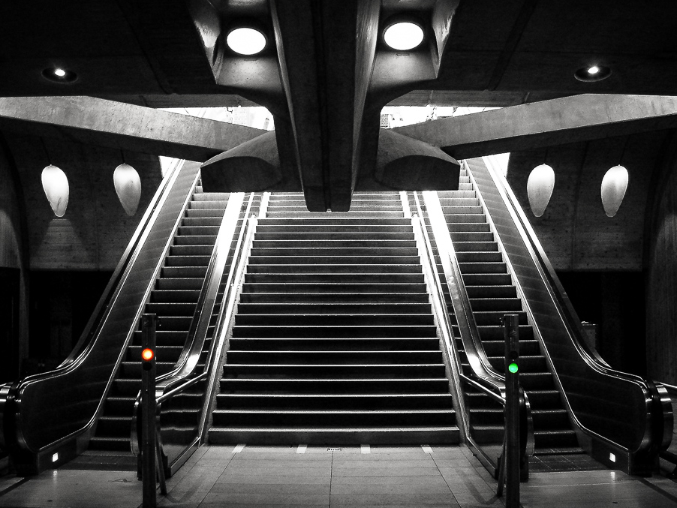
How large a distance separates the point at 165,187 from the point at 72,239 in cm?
346

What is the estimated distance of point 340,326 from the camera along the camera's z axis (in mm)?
8388

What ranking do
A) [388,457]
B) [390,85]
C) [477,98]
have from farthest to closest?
[477,98]
[388,457]
[390,85]

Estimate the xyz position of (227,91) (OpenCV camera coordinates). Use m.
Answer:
(-0.93, -1.35, 4.81)

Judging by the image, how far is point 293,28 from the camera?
3470 millimetres

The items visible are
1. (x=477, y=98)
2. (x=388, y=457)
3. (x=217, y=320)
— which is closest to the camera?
(x=388, y=457)

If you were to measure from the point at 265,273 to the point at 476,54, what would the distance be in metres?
5.97

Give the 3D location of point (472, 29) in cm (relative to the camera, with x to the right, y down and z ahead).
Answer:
(91, -152, 395)

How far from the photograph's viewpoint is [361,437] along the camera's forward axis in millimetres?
6582

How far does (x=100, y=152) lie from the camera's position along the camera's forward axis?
1278cm

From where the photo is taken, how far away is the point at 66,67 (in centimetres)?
450

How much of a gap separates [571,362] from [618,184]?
2.45 metres

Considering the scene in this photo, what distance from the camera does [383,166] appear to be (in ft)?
21.8

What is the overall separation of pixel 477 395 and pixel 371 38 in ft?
13.2

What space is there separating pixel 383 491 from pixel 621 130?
4.69 m

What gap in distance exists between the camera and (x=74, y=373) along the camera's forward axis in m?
6.59

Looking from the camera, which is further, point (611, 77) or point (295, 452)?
point (295, 452)

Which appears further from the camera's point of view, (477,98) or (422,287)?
(477,98)

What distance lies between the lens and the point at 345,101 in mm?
4350

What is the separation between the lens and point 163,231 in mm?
10488

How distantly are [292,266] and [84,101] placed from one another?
4281 mm

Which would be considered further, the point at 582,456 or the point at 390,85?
the point at 582,456

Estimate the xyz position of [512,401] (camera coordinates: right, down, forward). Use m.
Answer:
(1.43, 1.21, 4.76)
